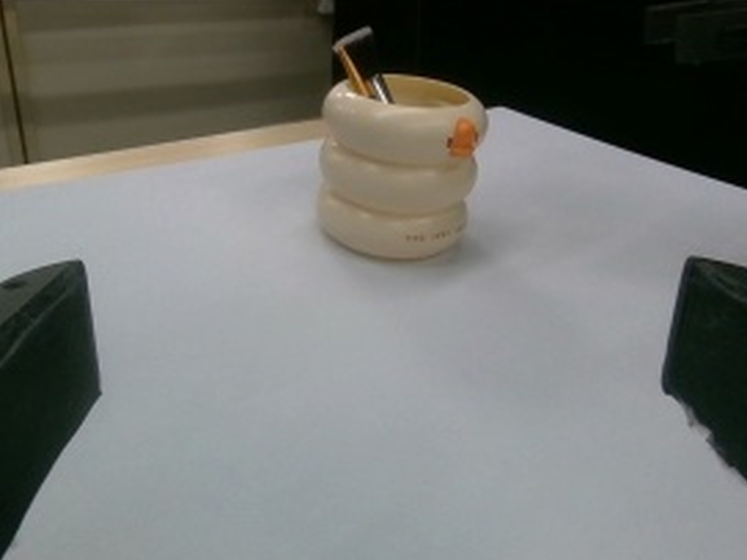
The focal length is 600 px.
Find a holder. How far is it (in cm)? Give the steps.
Pixel: (399, 166)
Edge pixels: (319, 162), (475, 171)
Span in pixels = sqrt((475 - 319)^2 + (171 - 162)^2) = 156 px
True span ≈ 9.6 cm
Distance from the camera = focal length * true span / span in pixels = 600 * 9.6 / 156 = 36.9 cm
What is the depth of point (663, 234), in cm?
44.1
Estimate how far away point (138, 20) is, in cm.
152.9
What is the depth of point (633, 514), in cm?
22.4
